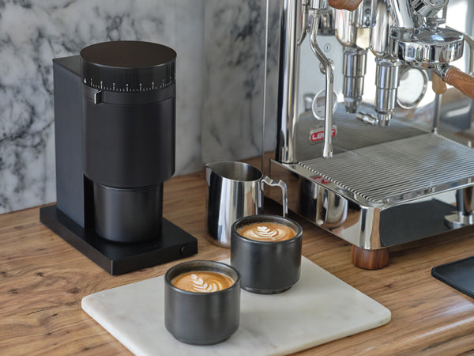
Estimate depth: the black coffee grinder.
A. 136 centimeters B. 74 centimeters
-> A.
In the actual world, the chrome pipe located at (329, 88) is how far from the grinder adjustment dial located at (128, 66)?
A. 25 centimeters B. 14 centimeters C. 45 centimeters
-> A.
How far into the scene is the grinder adjustment dial, counting from the camera?
A. 133 centimeters B. 79 centimeters
-> A.
